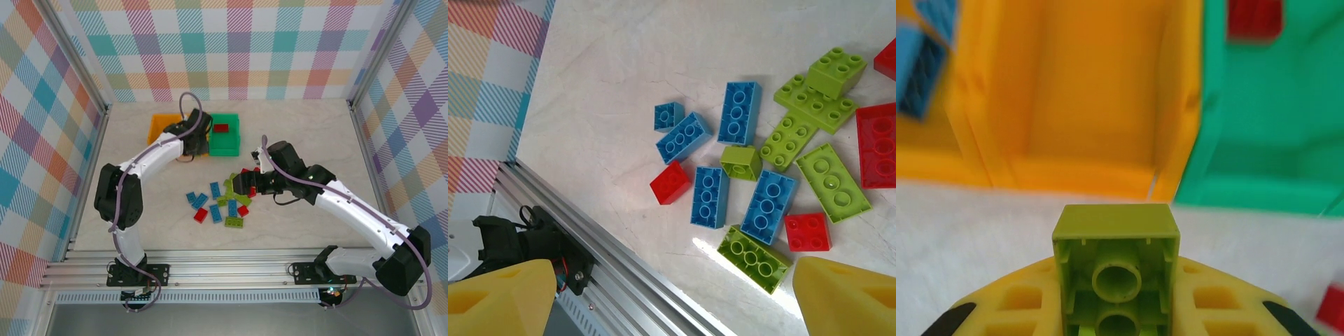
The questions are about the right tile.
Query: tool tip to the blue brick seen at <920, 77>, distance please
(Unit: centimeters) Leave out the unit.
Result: 20.9
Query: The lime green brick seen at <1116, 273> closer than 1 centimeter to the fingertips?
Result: No.
